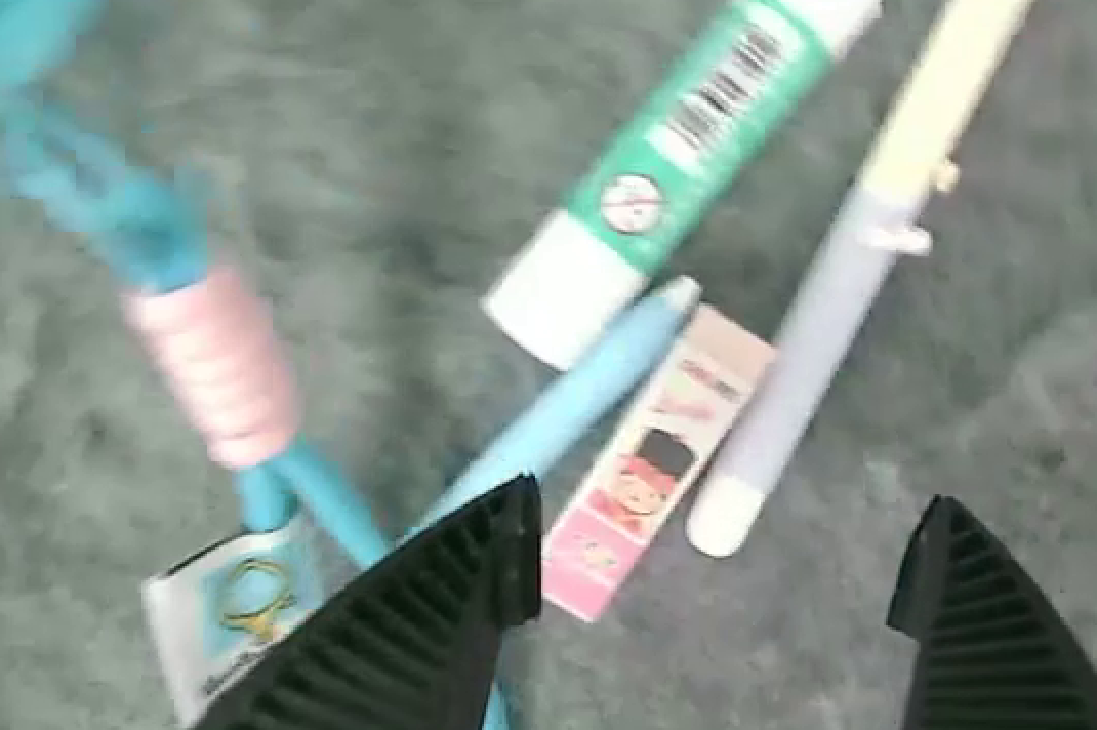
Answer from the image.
1. Suppose the pink bead at <206, 333> gets flicked horizontally so it crosses the whole picture before leaving. Does it go right or left?
A: right
B: left
A: right
2. Which side of the small pink eraser at <694, 398> needs a block so the tag at <220, 607> can't slide sideways into it, left or right, from the camera's view?
A: right
B: left
B: left
3. Would cropping away the left half of this picture keep the green glue stick at <808, 3> in view?
A: yes
B: no
A: yes
4. If the light blue pen at <634, 343> were knocked directly away from the tag at <220, 607>, would it slide toward the right or left edge of the picture?
A: right
B: left
A: right
5. If a robot misplaced the green glue stick at <808, 3> onto the light blue pen at <634, 343>'s location, which direction in the image fixes it, right or left?
A: left
B: right
B: right
6. Which way should I push the small pink eraser at <694, 398> to get it farther from the pink bead at <206, 333>: left or right, from the camera's view?
A: right
B: left
A: right
